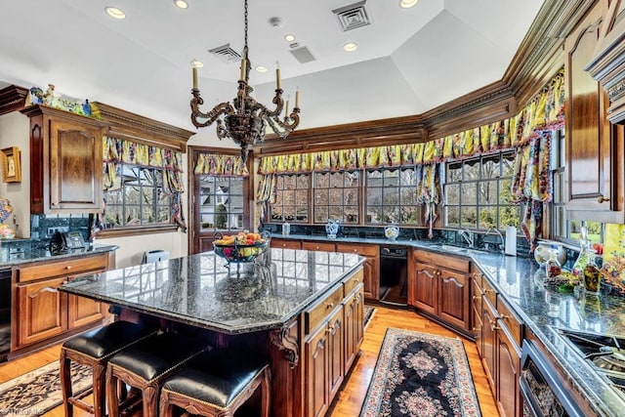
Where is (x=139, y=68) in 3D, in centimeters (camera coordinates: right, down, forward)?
(-226, -182, 363)

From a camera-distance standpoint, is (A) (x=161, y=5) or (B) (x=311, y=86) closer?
(A) (x=161, y=5)

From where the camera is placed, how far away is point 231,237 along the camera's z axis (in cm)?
219

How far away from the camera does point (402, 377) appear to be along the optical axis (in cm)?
240

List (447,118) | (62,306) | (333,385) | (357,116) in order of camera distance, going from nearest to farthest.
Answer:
(333,385) < (62,306) < (447,118) < (357,116)

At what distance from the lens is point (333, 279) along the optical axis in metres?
1.96

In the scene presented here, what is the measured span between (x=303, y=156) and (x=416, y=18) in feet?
9.50

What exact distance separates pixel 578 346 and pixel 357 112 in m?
4.15

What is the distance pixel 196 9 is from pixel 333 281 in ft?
8.89

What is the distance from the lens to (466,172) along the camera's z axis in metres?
3.89

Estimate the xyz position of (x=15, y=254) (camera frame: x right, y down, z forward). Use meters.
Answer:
(-3.06, 0.47, 2.87)

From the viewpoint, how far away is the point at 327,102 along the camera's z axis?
4555mm

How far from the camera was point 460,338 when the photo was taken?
314 centimetres

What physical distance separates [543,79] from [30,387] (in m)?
5.03

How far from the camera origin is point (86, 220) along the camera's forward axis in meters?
3.73

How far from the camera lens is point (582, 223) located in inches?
85.2

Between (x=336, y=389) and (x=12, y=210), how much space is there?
420 centimetres

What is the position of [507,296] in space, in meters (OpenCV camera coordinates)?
(1.18, 0.53, 1.68)

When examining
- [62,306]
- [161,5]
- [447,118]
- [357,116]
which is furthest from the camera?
[357,116]

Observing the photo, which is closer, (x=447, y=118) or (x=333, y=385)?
(x=333, y=385)

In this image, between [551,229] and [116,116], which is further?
[116,116]

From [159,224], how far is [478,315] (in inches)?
188

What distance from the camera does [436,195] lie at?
412 centimetres
